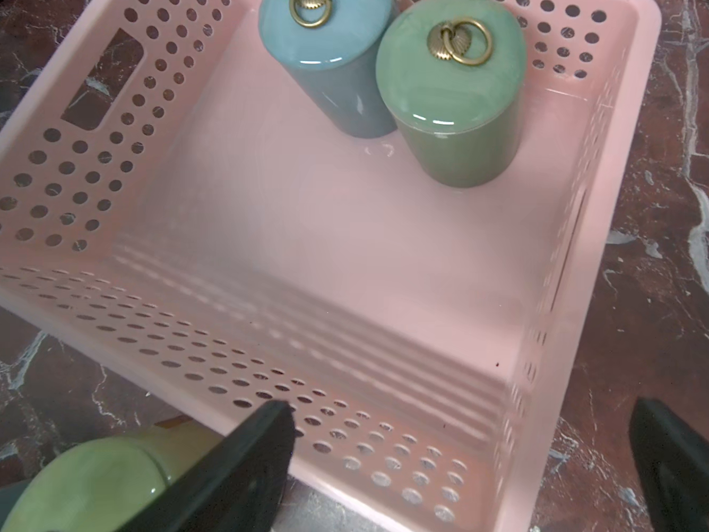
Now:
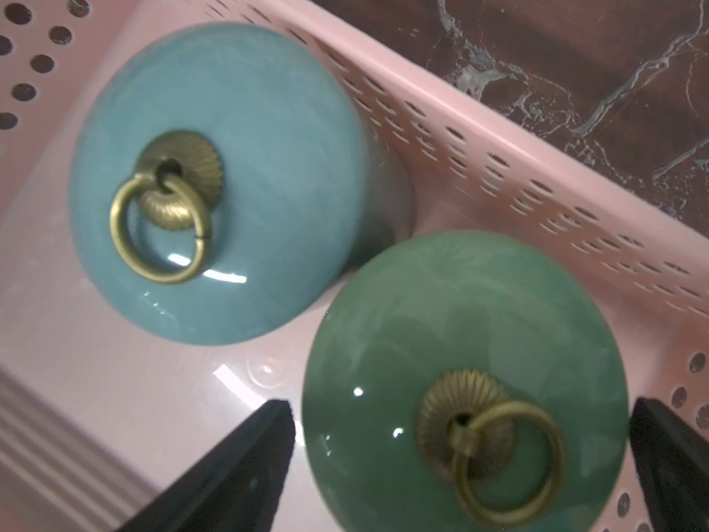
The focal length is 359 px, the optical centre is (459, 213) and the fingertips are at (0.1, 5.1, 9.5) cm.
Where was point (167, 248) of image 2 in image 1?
[312, 16]
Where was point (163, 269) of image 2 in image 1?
[312, 21]
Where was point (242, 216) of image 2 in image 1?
out of view
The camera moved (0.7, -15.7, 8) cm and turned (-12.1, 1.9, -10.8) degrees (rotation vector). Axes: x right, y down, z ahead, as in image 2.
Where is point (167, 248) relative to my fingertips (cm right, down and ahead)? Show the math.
Match in image 1: (312, 16)
Lens distortion: small, but non-square pixels can throw off triangulation
Estimated depth ≈ 8.3 cm
Right of the camera = (x − centre x) × depth / focal length = (167 − 459) × 8.3 / 359 = -6.8 cm
Down from the camera = (y − centre y) × depth / focal length = (248 − 213) × 8.3 / 359 = 0.8 cm
Offset = (right, down, depth) − fingertips = (-6.8, 0.8, 8.3) − (0.1, 5.1, 9.5) = (-6.9, -4.3, -1.2) cm
If I closed now, would that point be between the fingertips? no
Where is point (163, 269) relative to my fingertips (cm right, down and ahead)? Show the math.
Match in image 1: (312, 21)
Lens distortion: small, but non-square pixels can throw off triangulation
Estimated depth ≈ 8.3 cm
Right of the camera = (x − centre x) × depth / focal length = (163 − 459) × 8.3 / 359 = -6.8 cm
Down from the camera = (y − centre y) × depth / focal length = (269 − 213) × 8.3 / 359 = 1.3 cm
Offset = (right, down, depth) − fingertips = (-6.8, 1.3, 8.3) − (0.1, 5.1, 9.5) = (-6.9, -3.8, -1.2) cm
If I closed now, would that point be between the fingertips? no
